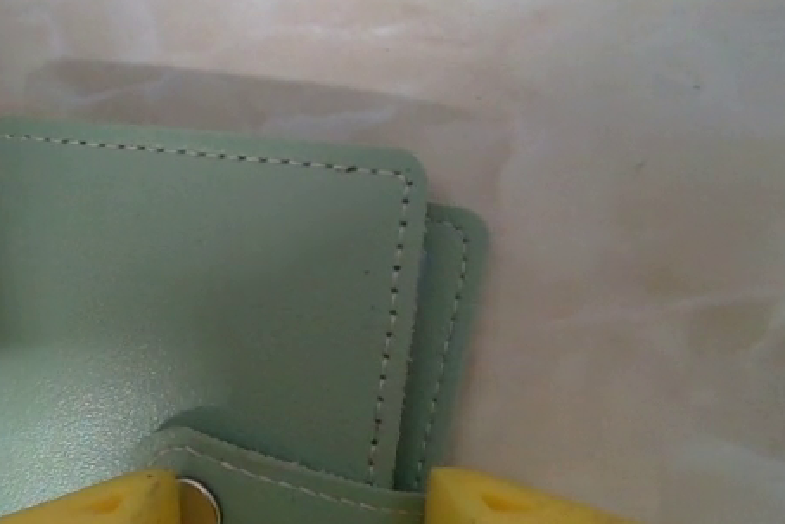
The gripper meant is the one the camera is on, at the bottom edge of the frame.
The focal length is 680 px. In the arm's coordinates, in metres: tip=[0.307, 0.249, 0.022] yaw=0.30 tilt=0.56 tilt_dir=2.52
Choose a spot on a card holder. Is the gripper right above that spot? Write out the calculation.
Card holder: pixel (258, 301)
Where the gripper would land: (304, 501)
Error right in the image: about -0.007 m
Error up in the image: about 0.027 m
Image right, in the arm's axes = (cos(yaw), sin(yaw)) = (cos(0.30), sin(0.30)) = (0.955, 0.296)
Image up, in the arm's axes = (-sin(yaw), cos(yaw)) = (-0.296, 0.955)
Move = error right * image right + error up * image up = -0.007 * (0.955, 0.296) + 0.027 * (-0.296, 0.955) = (-0.015, 0.024) m
Target = tip + move = (0.307, 0.249) + (-0.015, 0.024) = (0.292, 0.273) m
Length of the move = sqrt((-0.015)^2 + 0.024^2) = 0.028 m
Lined up (within 0.02 m)? 0.028 >= 0.02, so no
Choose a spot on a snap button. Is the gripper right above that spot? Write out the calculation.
Snap button: pixel (201, 514)
Where the gripper would land: (304, 501)
Error right in the image: about -0.016 m
Error up in the image: about -0.004 m
Image right, in the arm's axes = (cos(yaw), sin(yaw)) = (cos(0.30), sin(0.30)) = (0.955, 0.296)
Image up, in the arm's axes = (-sin(yaw), cos(yaw)) = (-0.296, 0.955)
Move = error right * image right + error up * image up = -0.016 * (0.955, 0.296) + (-0.004) * (-0.296, 0.955) = (-0.014, -0.009) m
Target = tip + move = (0.307, 0.249) + (-0.014, -0.009) = (0.293, 0.240) m
Length of the move = sqrt((-0.014)^2 + (-0.009)^2) = 0.017 m
Lined up (within 0.02 m)? 0.017 < 0.02, so yes
